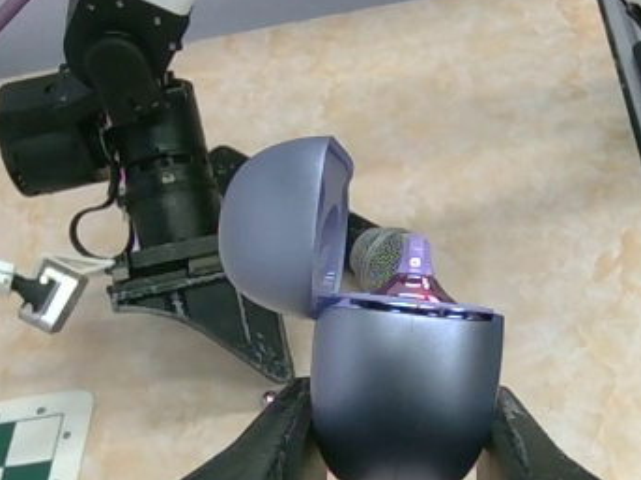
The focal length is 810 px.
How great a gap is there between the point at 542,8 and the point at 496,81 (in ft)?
0.363

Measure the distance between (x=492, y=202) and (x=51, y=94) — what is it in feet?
1.037

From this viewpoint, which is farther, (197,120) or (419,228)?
(419,228)

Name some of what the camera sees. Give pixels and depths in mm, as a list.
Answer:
- charging case (404,395): 104 mm

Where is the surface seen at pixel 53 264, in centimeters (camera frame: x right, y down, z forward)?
(-16.4, 1.6, 51.6)

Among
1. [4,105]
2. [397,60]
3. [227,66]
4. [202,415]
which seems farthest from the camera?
[227,66]

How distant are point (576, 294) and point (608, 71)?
24.1 centimetres

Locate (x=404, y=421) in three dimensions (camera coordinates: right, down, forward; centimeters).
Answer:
(1.1, 2.4, 10.4)

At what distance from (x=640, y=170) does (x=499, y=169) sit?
107 mm

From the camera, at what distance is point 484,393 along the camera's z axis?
109 mm

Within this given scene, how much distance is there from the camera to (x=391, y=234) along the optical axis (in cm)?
54.9

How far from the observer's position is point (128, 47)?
1.538 ft

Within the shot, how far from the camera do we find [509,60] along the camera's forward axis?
726 millimetres

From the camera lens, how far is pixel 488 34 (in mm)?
761

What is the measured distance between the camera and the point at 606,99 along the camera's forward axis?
65.6cm

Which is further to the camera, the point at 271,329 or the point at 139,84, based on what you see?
the point at 271,329

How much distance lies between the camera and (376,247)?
0.546m

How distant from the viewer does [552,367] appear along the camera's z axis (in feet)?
1.646
